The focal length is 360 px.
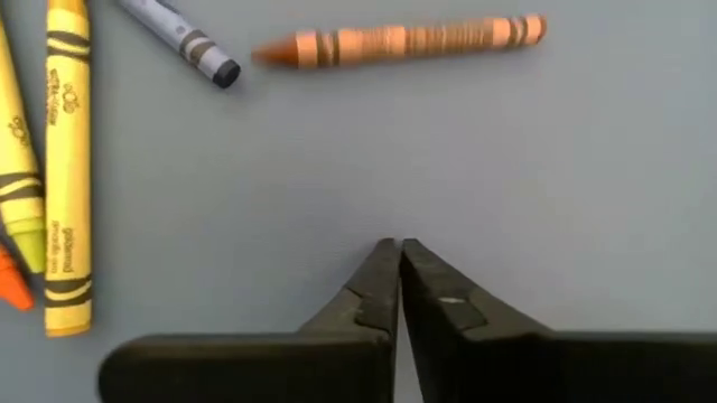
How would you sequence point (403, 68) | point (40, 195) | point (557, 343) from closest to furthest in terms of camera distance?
1. point (557, 343)
2. point (40, 195)
3. point (403, 68)

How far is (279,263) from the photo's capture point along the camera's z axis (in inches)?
3.90

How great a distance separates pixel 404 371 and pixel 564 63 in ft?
0.359

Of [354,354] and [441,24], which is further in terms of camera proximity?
[441,24]

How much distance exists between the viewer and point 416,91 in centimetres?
10.8

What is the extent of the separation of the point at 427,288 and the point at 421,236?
34mm

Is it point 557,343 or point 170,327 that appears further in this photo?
point 170,327

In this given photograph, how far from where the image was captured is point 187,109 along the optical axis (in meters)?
0.096

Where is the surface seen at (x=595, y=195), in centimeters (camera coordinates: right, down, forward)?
(7.8, -0.2, 11.9)

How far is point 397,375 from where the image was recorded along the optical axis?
104 mm

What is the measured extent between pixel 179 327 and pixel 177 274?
14mm

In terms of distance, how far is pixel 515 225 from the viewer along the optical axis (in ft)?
0.371

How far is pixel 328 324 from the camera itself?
0.061 meters

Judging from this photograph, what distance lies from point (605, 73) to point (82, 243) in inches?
6.38

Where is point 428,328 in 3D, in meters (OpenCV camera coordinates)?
(0.015, 0.026, 0.075)

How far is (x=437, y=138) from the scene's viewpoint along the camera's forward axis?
109mm

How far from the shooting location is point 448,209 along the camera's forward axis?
0.109 meters

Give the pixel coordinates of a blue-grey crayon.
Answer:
(179, 39)

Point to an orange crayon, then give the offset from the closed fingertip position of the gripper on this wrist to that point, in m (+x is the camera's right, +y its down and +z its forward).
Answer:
(403,41), offset (0.003, -0.065, -0.004)
